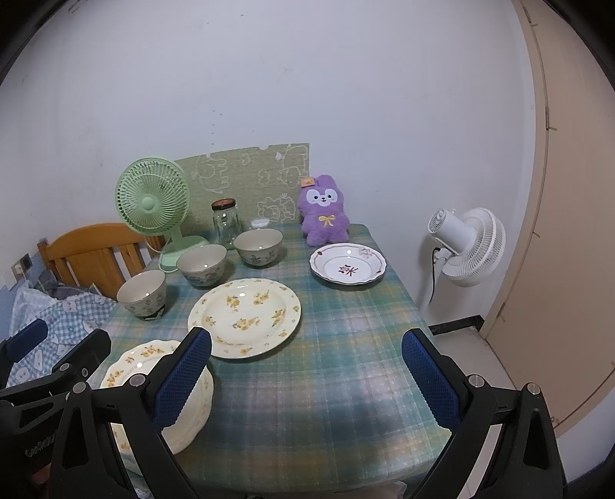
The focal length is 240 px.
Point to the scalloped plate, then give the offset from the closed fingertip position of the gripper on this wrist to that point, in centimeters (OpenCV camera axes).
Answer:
(190, 412), offset (-15.7, 16.6, 11.5)

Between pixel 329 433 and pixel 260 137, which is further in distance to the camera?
pixel 260 137

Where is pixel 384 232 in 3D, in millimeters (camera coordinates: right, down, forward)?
(284, -111, 824)

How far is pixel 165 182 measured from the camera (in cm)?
46.4

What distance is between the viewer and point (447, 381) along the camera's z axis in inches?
2.60

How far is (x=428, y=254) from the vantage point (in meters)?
0.885

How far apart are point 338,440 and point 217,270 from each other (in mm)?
396

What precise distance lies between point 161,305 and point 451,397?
507 mm

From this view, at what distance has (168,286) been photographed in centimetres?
52.5

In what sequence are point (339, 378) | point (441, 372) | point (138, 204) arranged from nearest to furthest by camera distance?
1. point (441, 372)
2. point (339, 378)
3. point (138, 204)

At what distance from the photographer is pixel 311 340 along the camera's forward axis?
0.380 m

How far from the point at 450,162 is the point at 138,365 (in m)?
1.045

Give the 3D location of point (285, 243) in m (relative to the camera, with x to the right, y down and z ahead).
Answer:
(-0.058, -0.058, 0.687)

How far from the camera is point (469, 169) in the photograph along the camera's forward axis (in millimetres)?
696

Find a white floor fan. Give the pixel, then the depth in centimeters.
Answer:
(467, 246), 63.3 centimeters

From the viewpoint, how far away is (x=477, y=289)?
3.403 ft

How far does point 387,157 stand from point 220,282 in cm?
62.5

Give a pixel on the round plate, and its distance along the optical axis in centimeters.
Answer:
(244,317), 42.3 centimeters

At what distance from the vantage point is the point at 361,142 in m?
0.656

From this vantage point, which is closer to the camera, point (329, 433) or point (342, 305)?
point (329, 433)
